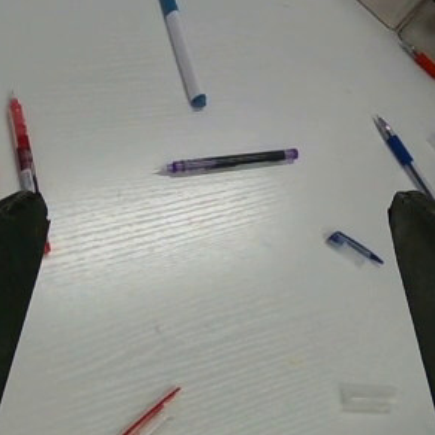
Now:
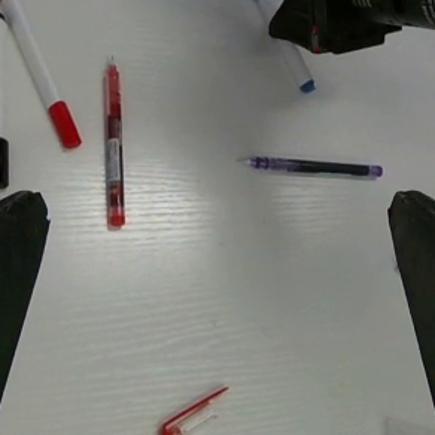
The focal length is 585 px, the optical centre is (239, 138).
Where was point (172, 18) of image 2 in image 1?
[66, 44]
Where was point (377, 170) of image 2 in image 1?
[293, 153]
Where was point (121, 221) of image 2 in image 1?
[46, 248]
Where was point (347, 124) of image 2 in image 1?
[257, 115]
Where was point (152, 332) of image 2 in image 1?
[95, 350]
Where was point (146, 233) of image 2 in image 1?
[74, 255]
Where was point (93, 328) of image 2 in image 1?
[34, 358]
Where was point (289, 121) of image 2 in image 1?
[200, 122]
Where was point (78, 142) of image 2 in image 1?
out of view
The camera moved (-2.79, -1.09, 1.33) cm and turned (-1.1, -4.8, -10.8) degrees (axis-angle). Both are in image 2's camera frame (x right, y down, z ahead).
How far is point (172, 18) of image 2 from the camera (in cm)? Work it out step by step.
Match in image 1: (66, 44)
Lens distortion: small
Corrected for the turn = (66, 44) rotated by (1.1, 4.8, 10.8) degrees = (139, 9)
Parallax in x = 139 − 172 = -33 px
Pixels from centre = 139 − 239 = -100 px
Depth = (focal length × move right − pixels from centre × move ahead) ÷ parallax = (585 × (-2.79) − (-100) × 1.33) ÷ (-33) = (-1632.15 − (-133)) ÷ (-33) = -1499.15 ÷ (-33) = 45.4 cm
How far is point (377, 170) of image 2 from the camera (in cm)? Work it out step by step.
Match in image 1: (293, 153)
Lens distortion: small
Corrected for the turn = (293, 153) rotated by (1.1, 4.8, 10.8) degrees = (340, 157)
Parallax in x = 340 − 377 = -37 px
Pixels from centre = 340 − 239 = 101 px
Depth = (focal length × move right − pixels from centre × move ahead) ÷ parallax = (585 × (-2.79) − 101 × 1.33) ÷ (-37) = (-1632.15 − 134.33) ÷ (-37) = -1766.48 ÷ (-37) = 47.7 cm
